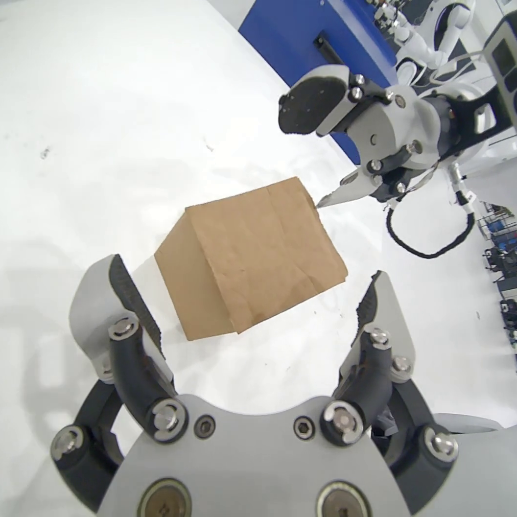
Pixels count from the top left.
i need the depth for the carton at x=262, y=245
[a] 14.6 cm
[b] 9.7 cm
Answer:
[a] 14.6 cm
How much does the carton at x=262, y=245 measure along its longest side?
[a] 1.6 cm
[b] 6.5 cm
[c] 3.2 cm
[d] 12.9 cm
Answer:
[d] 12.9 cm
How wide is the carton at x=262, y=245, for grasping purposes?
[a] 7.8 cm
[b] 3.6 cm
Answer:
[a] 7.8 cm
